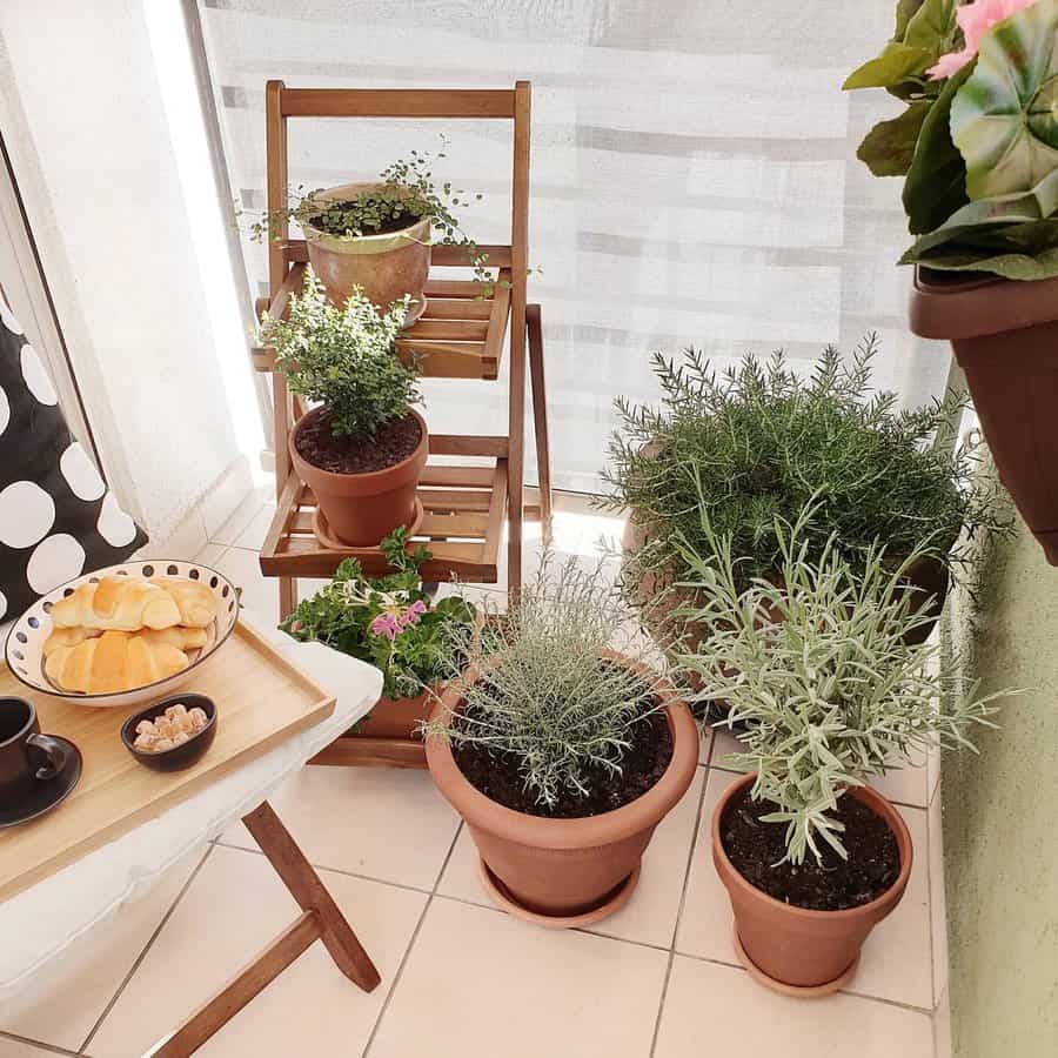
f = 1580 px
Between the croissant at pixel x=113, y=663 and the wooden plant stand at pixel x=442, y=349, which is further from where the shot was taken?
wooden plant stand
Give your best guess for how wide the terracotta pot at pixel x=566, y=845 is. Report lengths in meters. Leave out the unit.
0.29
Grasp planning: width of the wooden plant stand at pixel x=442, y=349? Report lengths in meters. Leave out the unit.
0.36
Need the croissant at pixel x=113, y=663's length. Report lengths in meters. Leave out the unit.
0.13
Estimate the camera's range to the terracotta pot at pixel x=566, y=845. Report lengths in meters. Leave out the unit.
1.69
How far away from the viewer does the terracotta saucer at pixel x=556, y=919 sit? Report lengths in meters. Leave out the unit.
1.84
